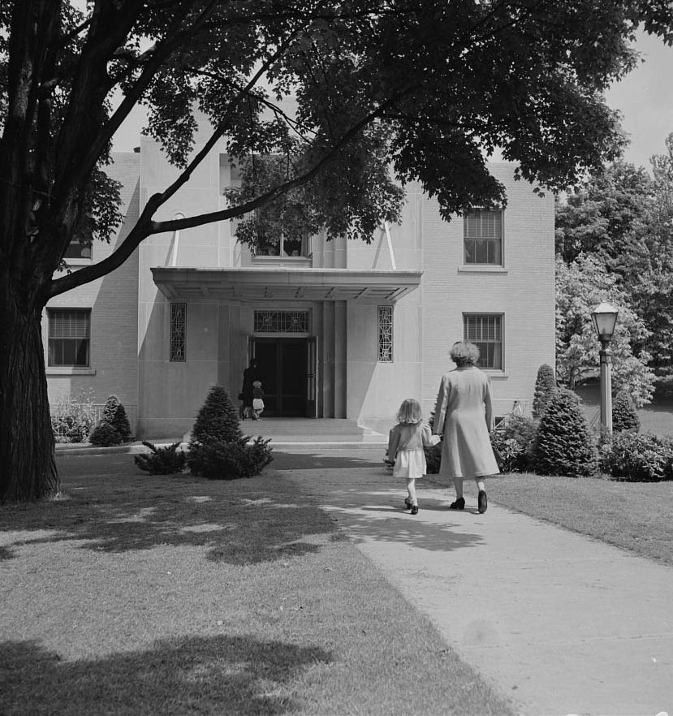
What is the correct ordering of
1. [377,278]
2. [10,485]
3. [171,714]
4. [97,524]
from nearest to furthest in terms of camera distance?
[171,714] → [97,524] → [10,485] → [377,278]

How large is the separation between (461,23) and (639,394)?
96.1 feet

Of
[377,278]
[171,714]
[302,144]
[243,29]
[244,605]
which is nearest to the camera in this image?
[171,714]

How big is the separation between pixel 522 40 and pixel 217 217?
4914mm

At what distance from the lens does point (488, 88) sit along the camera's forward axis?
1108cm

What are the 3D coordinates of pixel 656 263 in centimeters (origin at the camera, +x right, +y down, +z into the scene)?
(1670, -494, 3978)

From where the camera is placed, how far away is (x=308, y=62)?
1255cm

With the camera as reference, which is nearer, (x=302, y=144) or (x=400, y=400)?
(x=302, y=144)

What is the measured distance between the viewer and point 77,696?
11.7ft

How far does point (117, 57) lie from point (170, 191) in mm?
2176

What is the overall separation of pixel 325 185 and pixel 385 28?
361 centimetres

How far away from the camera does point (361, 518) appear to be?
8.59m

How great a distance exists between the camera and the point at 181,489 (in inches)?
440

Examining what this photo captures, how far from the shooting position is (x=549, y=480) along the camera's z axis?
11773 millimetres

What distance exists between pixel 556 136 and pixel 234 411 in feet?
25.2

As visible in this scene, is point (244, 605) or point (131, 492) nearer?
point (244, 605)

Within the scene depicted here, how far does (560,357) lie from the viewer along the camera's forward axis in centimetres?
3706

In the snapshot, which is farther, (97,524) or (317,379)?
(317,379)

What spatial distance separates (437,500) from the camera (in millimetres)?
10062

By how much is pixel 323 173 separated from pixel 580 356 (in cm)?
2549

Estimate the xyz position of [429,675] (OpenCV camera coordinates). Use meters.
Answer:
(0.47, 1.61, 3.86)

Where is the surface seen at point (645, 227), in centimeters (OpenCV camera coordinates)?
(1638, -690, 4034)

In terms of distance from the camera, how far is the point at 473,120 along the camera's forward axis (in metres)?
12.0
